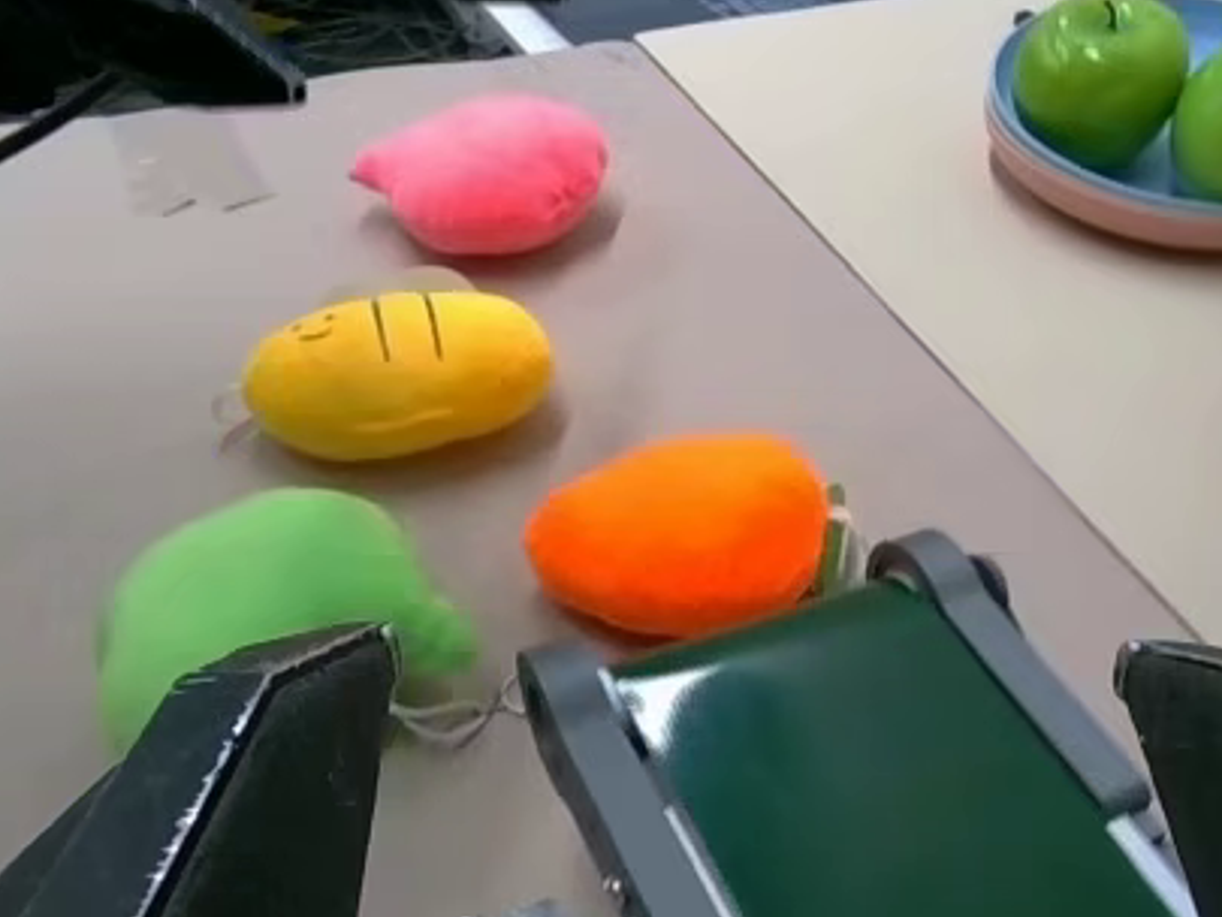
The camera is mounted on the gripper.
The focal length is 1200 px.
### Compute the real length of the pink plush. Answer in a sentence.
At its longest, the pink plush measures roughly 10.9 centimeters.

### Next, the distance between the belt and the pink plush. Answer in a sentence.
Measured in 3D, the distance from the belt to the pink plush is 35.4 centimeters.

